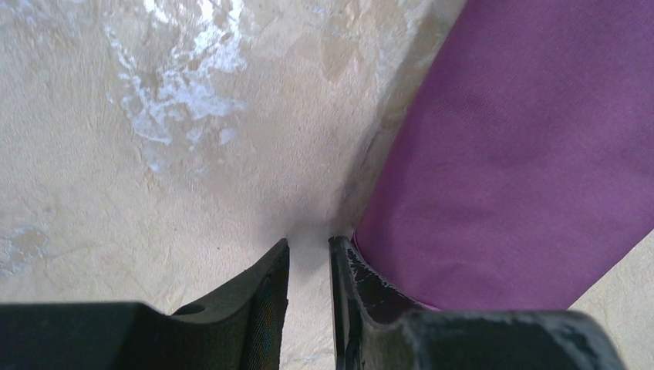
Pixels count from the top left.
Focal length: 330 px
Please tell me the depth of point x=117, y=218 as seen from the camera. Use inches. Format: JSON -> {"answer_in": 5.7}
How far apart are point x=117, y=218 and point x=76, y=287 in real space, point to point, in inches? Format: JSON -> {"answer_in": 2.1}
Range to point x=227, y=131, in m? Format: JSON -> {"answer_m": 0.126}
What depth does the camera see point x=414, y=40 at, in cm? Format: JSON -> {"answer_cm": 11.0}
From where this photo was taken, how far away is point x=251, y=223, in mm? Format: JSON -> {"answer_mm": 146}
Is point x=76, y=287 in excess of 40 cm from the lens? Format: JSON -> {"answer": false}
